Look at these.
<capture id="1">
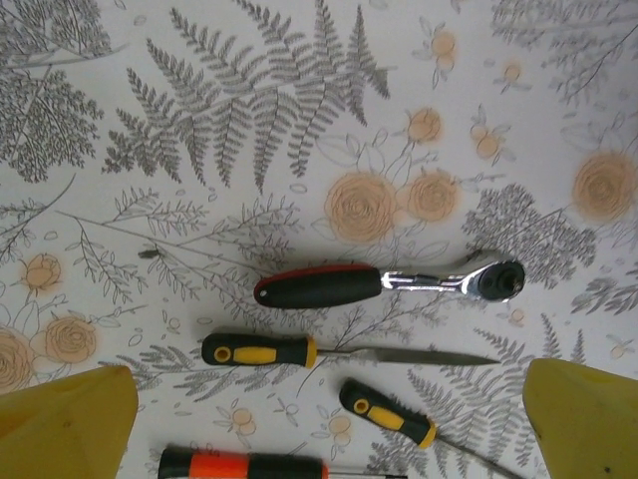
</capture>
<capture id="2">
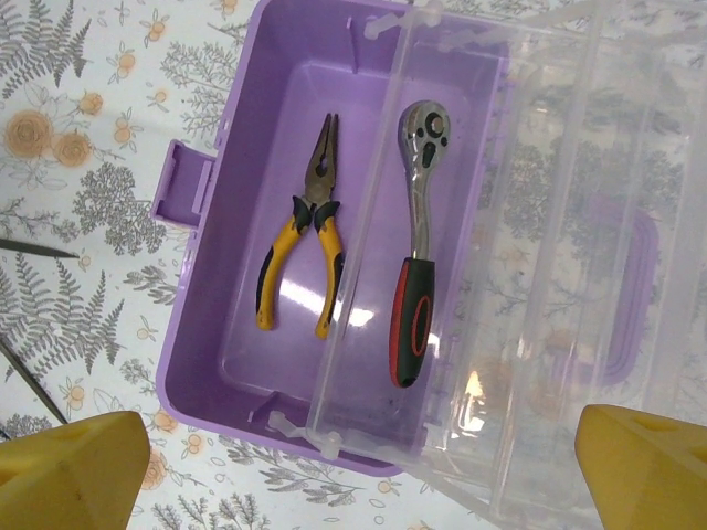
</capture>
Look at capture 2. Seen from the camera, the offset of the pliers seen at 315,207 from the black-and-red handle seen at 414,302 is 58 mm left, 60 mm up and 95 mm forward.
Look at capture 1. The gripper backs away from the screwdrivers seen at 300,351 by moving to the right.
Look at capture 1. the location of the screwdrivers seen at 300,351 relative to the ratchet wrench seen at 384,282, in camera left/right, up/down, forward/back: 47 mm left, 37 mm down and 9 mm back
